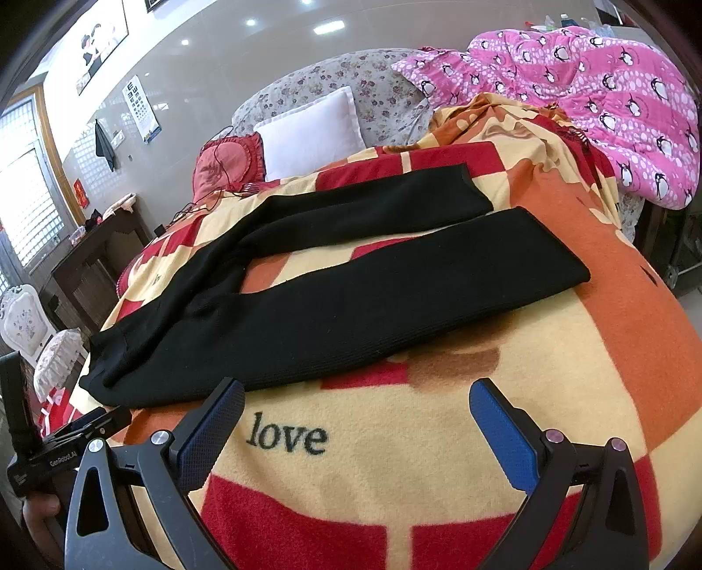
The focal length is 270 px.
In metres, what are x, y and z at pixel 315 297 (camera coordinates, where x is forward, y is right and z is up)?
(0.211, -0.032, 0.003)

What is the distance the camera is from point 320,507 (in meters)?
0.104

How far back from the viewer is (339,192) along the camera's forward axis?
0.314 meters

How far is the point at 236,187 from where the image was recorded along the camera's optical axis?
847mm

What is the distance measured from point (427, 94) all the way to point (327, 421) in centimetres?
97.7

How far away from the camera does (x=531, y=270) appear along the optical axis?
155mm

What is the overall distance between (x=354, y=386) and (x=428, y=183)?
0.760ft

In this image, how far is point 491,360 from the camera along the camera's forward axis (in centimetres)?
13.6

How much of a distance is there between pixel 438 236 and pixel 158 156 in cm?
186.6

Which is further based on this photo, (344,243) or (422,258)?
(344,243)

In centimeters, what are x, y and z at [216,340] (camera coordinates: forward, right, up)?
(21.0, -12.0, -3.4)

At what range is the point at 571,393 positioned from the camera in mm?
102

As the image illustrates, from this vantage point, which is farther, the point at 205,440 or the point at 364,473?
the point at 364,473

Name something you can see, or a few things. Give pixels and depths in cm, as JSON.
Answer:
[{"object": "patterned blanket", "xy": [439, 461], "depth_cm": 10.8}]

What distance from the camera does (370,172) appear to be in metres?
0.328

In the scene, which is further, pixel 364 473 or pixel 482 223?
pixel 482 223

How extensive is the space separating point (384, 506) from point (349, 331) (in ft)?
0.355

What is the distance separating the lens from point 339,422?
0.458 feet
